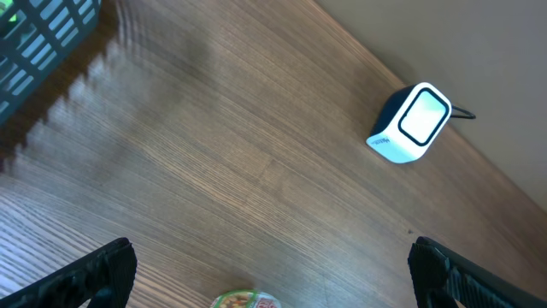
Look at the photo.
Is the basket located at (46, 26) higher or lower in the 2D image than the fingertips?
higher
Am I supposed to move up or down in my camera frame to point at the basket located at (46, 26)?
up
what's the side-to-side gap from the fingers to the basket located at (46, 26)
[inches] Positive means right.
-9
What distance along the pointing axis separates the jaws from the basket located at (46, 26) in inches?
9
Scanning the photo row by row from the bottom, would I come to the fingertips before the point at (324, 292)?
no
